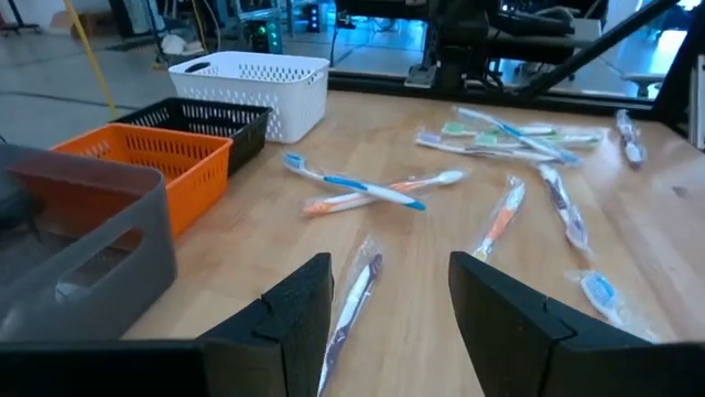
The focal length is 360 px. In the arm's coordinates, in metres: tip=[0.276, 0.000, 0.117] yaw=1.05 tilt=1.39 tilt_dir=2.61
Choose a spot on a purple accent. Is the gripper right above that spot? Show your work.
Purple accent: at (355, 289)
Spot straight below the gripper: below the picture
Gap right in the picture ≈ -0.004 m
Gap up in the picture ≈ 0.112 m
Picture right, in the arm's axes = (cos(yaw), sin(yaw)) = (cos(1.05), sin(1.05)) = (0.498, 0.867)
Picture up, in the arm's axes = (-sin(yaw), cos(yaw)) = (-0.867, 0.498)
Move = gap right × picture right + gap up × picture up = -0.004 × (0.498, 0.867) + 0.112 × (-0.867, 0.498) = (-0.099, 0.052) m
Goal = tip + move = (0.276, 0.000) + (-0.099, 0.052) = (0.177, 0.052) m
Length of the move = √((-0.099)² + 0.052²) = 0.112 m
Lined up (within 0.02 m)? 0.112 ≥ 0.02, so no
